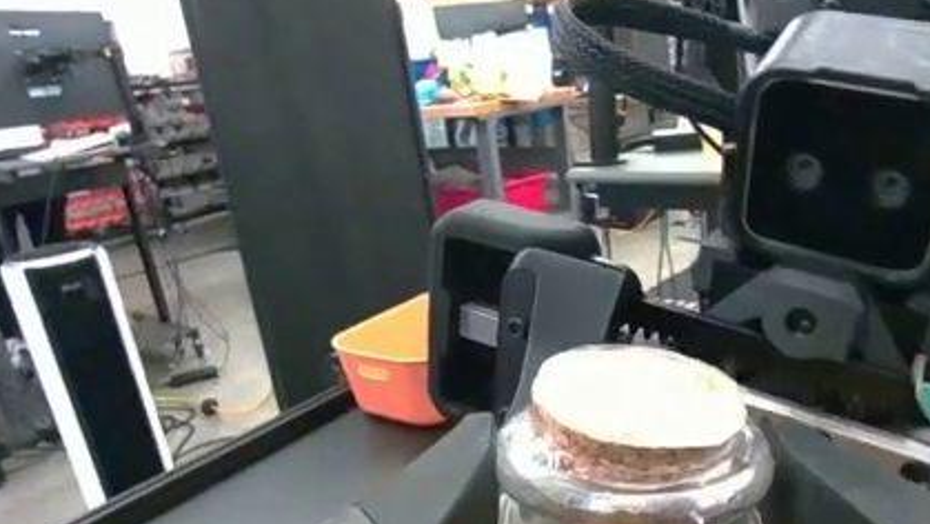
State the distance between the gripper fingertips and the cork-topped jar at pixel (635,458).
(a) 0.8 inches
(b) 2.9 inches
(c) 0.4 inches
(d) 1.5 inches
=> a
